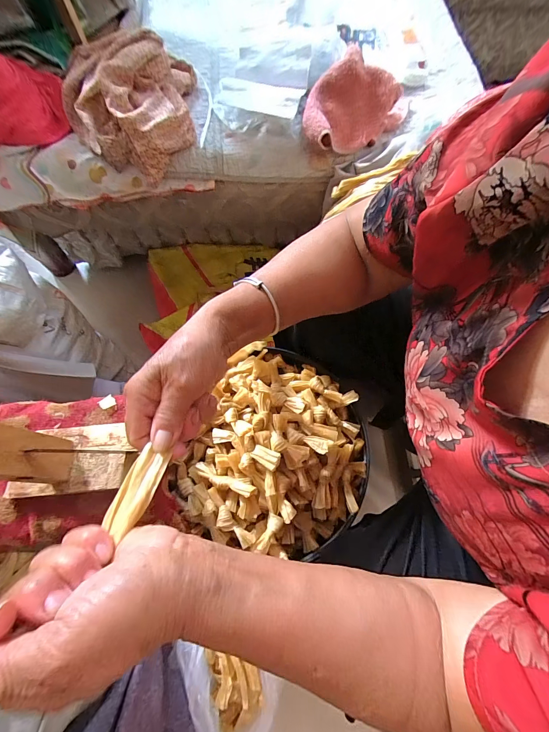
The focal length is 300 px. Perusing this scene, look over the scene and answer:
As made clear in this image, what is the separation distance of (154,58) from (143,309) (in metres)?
0.731

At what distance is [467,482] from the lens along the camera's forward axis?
22.5cm

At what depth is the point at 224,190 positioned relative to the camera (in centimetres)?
59.5

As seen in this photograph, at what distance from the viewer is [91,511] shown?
1.112ft

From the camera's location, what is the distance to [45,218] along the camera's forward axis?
645 millimetres

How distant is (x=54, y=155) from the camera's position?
0.560m

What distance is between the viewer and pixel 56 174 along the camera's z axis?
569 millimetres

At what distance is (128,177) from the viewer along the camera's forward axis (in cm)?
57.1

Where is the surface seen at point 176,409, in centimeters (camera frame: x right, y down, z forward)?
(-7.4, 3.3, 22.9)

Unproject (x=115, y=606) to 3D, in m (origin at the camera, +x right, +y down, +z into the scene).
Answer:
(-0.076, 0.115, 0.145)

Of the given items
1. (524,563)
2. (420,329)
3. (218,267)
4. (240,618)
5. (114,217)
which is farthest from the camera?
(218,267)

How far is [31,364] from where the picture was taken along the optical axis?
1.880 feet

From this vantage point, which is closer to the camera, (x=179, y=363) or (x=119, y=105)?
(x=179, y=363)

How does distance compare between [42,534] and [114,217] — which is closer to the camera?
[42,534]

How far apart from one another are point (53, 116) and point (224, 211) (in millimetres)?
341

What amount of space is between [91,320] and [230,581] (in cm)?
109.6

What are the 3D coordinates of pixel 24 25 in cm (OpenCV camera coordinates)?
(-48.8, -66.4, 59.5)

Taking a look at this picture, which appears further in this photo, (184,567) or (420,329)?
(420,329)

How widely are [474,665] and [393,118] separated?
742 mm

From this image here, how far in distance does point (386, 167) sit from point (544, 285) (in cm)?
42.6

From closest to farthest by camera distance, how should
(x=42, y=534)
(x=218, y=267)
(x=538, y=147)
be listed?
1. (x=538, y=147)
2. (x=42, y=534)
3. (x=218, y=267)

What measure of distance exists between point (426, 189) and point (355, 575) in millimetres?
295

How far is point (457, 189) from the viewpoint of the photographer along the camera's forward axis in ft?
0.602
